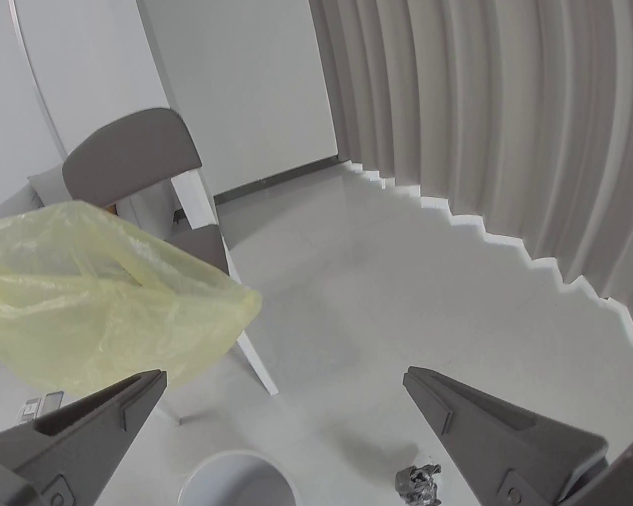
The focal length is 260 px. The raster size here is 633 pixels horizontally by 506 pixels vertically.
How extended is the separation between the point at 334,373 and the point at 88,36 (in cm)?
226.6

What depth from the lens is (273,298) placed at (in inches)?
41.26

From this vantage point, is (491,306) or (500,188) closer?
(491,306)

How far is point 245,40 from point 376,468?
90.28 inches

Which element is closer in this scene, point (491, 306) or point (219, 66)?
point (491, 306)

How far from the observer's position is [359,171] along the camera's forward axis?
6.728 ft

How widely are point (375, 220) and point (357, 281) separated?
48.3 cm

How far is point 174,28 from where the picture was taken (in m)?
1.219

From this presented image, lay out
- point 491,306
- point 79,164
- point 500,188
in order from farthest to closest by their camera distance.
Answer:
1. point 500,188
2. point 491,306
3. point 79,164

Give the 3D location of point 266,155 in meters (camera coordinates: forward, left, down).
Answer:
(1.909, 0.376, -0.763)

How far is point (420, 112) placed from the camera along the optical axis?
3.838ft

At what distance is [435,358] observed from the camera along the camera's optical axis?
72.3 centimetres

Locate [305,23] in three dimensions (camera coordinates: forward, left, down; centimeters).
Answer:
(151.6, 2.6, -169.3)

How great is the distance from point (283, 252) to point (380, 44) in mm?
1261

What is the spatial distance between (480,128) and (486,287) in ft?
2.147

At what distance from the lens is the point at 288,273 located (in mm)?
1161

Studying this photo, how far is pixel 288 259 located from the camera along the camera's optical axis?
1.240 m

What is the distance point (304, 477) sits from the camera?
51.8cm

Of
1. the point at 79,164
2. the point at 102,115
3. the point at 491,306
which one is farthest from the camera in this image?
the point at 102,115

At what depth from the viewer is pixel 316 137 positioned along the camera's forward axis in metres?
1.993

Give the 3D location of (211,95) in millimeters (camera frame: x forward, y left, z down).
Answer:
(1549, 714, -1117)

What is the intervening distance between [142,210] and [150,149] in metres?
0.611

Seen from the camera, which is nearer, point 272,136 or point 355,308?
point 355,308
